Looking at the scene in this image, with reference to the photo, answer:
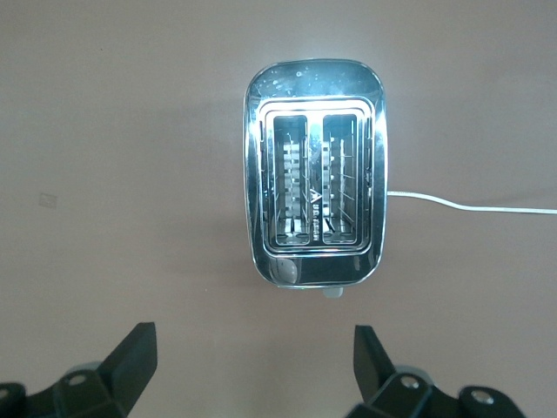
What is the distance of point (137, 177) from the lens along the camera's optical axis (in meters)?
0.550

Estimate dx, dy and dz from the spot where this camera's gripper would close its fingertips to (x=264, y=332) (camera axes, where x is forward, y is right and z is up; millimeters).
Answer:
(426, -18, -154)

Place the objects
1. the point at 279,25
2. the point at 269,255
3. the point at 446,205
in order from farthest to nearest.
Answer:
1. the point at 446,205
2. the point at 279,25
3. the point at 269,255

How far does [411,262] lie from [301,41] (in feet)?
1.304

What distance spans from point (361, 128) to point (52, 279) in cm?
57.1

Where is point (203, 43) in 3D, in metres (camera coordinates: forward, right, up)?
(0.516, -0.119, 0.256)

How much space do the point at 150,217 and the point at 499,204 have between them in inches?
22.60

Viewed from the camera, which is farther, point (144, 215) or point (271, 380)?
point (271, 380)

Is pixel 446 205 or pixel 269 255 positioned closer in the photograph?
pixel 269 255

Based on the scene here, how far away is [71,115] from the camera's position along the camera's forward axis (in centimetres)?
53.6

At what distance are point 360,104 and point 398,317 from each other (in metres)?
0.394

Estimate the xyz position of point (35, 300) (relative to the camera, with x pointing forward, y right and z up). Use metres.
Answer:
(0.586, -0.432, -0.158)

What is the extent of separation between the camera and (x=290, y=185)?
422 millimetres

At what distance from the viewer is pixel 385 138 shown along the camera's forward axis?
14.08 inches

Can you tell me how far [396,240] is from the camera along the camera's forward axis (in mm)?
560

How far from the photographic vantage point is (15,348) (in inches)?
23.71

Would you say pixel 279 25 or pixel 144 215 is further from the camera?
pixel 144 215

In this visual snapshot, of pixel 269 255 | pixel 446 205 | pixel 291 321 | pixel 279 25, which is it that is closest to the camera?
pixel 269 255

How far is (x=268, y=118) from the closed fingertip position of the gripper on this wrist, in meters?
0.247

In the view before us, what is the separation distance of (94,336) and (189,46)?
522 mm

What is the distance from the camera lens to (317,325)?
0.586m

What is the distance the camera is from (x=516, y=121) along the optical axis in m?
0.525

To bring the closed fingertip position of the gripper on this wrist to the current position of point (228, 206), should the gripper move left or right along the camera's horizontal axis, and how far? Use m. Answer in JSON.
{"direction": "left", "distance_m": 0.075}

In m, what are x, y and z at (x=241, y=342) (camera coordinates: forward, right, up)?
(0.594, -0.069, -0.234)

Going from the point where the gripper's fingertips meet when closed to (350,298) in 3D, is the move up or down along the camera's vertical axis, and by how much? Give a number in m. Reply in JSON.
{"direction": "down", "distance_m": 0.091}

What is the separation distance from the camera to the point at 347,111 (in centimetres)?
35.3

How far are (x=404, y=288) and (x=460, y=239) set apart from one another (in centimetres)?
12.5
